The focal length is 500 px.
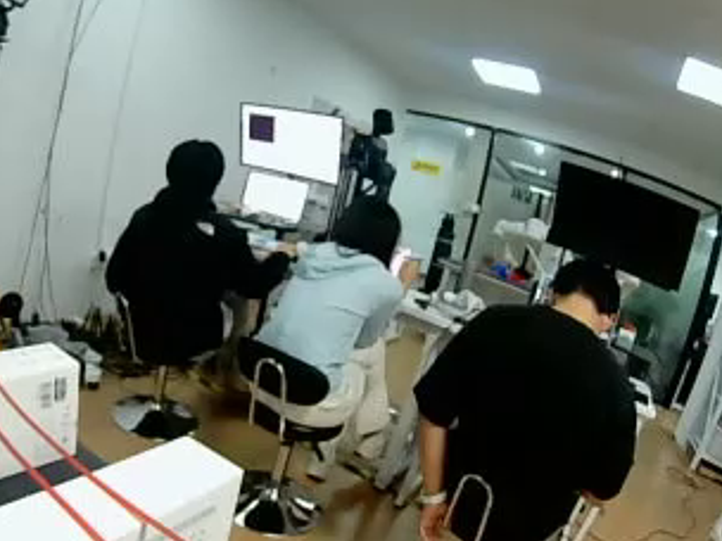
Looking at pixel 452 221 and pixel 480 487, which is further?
pixel 452 221

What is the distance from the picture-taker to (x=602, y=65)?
3.340 metres

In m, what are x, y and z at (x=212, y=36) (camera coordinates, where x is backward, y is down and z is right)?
(-3.143, -1.674, -0.929)

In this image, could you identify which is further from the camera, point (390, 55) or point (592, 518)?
point (390, 55)

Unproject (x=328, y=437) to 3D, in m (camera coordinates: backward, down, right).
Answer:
(-1.456, 0.503, -0.087)

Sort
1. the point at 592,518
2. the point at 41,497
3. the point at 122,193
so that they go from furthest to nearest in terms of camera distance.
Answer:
1. the point at 122,193
2. the point at 592,518
3. the point at 41,497

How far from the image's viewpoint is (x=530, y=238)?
2895 millimetres

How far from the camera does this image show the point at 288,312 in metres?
1.421

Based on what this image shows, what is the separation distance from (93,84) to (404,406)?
234.9cm

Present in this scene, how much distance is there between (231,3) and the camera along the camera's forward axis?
3.213 meters

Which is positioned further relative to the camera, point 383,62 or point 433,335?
point 383,62

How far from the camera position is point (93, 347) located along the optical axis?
7.543ft

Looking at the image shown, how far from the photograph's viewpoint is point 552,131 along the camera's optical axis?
5.484m

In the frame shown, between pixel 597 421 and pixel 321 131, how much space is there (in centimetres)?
187.7

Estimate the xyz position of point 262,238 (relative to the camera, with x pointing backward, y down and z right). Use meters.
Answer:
(-2.387, -0.157, -0.470)

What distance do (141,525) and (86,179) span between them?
9.101 feet

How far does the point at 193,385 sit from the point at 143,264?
37.58 inches

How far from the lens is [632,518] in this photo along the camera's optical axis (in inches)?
87.04

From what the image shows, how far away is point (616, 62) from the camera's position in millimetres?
3194

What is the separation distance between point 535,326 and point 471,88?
188.37 inches

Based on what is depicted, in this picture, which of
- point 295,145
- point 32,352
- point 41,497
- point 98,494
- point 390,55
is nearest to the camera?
point 41,497

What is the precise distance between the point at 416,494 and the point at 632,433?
1173 mm

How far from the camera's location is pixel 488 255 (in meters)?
5.842
